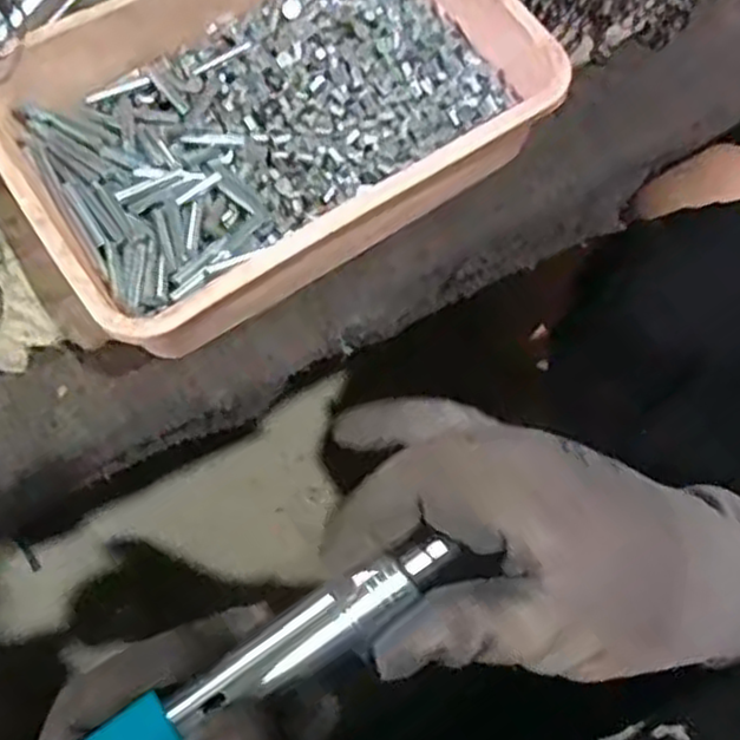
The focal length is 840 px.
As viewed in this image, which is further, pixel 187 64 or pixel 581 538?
pixel 187 64

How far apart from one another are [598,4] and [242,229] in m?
0.190

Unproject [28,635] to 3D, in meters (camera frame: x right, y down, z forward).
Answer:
(-0.352, 0.274, 0.837)

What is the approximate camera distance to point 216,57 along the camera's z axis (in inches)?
14.12

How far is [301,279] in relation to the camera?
0.318 m

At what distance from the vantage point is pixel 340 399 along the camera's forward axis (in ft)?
2.961

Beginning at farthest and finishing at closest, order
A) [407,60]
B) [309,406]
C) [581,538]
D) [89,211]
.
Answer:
1. [309,406]
2. [407,60]
3. [89,211]
4. [581,538]

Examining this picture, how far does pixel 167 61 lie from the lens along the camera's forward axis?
0.357 meters

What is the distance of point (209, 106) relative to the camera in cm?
34.6

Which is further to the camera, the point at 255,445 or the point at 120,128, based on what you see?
the point at 255,445

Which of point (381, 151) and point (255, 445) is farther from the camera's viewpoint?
point (255, 445)

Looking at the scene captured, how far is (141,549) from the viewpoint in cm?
79.0

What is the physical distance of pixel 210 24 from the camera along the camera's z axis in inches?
14.20

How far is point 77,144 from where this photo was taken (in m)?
0.329

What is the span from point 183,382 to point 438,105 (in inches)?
6.07

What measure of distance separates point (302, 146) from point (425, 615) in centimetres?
19.2

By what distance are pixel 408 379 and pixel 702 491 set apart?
0.586m

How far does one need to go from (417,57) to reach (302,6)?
57mm

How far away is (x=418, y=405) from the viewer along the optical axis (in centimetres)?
32.6

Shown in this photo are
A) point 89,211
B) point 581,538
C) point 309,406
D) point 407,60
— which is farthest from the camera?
point 309,406

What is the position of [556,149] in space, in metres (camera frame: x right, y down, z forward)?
(0.077, -0.091, 0.355)

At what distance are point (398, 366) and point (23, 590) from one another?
45.4 centimetres

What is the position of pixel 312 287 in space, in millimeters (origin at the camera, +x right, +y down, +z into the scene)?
(-22, -32, 322)
